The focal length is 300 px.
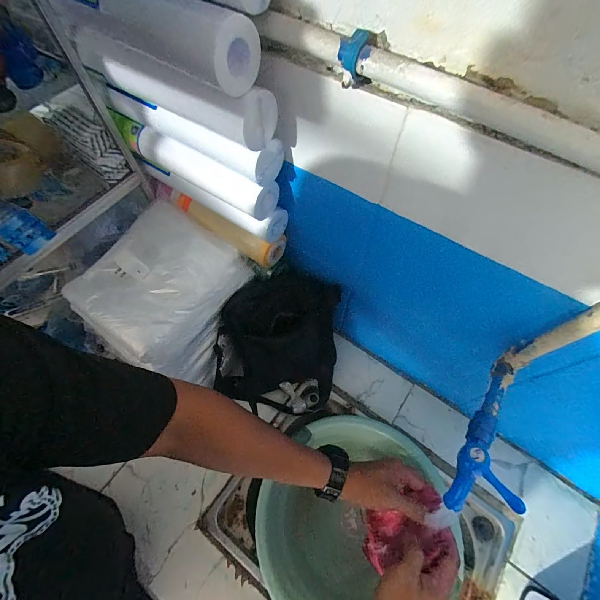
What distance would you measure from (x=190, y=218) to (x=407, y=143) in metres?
0.394

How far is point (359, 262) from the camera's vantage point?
0.545m

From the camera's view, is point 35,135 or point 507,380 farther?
point 35,135

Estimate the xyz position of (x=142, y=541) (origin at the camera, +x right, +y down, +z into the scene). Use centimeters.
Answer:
(-28.0, 42.9, 54.2)

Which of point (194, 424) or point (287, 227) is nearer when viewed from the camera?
point (194, 424)

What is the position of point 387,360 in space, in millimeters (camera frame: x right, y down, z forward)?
(199, 137, 694)

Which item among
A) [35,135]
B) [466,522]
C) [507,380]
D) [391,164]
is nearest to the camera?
[391,164]

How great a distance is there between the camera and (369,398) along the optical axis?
0.671m

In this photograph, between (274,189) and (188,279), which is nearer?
(274,189)

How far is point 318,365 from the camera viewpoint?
2.208 feet

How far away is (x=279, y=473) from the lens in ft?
1.361

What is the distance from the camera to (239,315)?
1.975 ft

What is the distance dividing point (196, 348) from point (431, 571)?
465 millimetres

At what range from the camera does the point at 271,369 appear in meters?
0.658

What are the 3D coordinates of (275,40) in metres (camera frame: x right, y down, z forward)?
(-0.023, -0.249, 0.291)

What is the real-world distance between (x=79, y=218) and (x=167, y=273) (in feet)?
0.512

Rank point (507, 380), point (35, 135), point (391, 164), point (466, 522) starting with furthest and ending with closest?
point (466, 522) > point (35, 135) > point (507, 380) > point (391, 164)

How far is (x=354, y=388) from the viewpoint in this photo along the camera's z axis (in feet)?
2.231

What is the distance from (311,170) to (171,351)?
357mm

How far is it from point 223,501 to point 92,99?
2.382ft

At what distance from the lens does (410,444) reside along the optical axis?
1.952 ft

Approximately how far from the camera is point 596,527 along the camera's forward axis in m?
0.555

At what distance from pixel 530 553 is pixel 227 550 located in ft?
1.792
